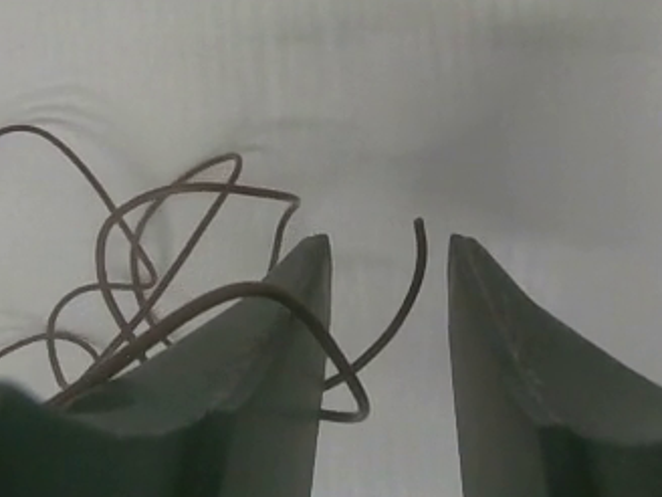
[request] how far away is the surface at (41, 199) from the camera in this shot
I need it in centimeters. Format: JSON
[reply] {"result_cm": 24.0}
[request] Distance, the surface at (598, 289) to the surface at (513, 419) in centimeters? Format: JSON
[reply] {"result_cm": 12.9}
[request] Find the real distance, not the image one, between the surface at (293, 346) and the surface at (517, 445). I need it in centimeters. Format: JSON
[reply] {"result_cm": 3.9}
